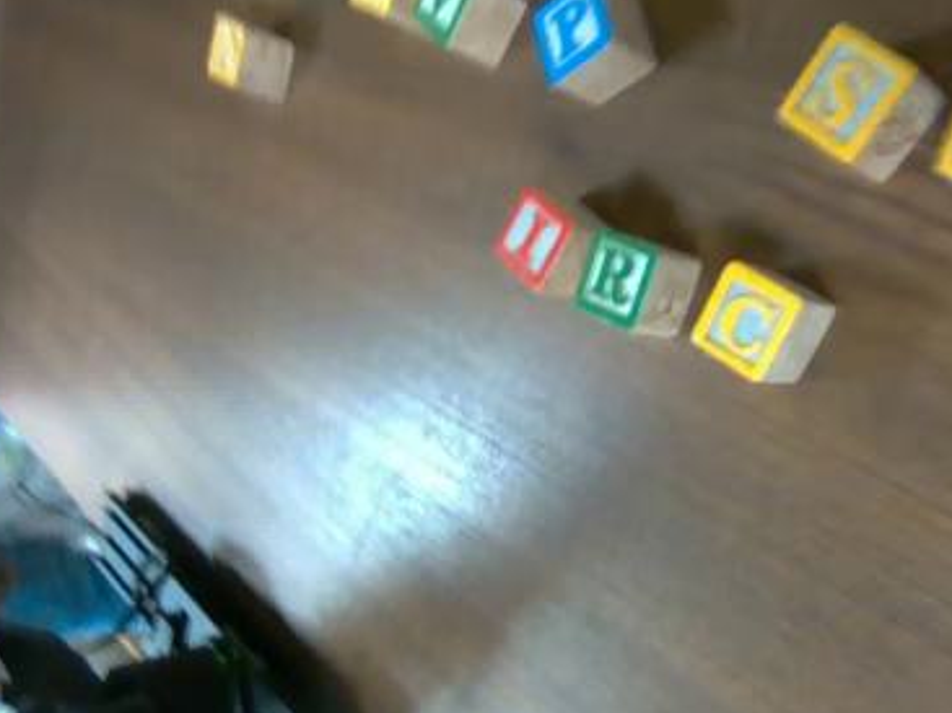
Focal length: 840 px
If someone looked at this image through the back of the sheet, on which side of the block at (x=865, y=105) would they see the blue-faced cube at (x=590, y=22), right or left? right
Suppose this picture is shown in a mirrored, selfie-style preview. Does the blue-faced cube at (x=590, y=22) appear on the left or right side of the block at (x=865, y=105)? right
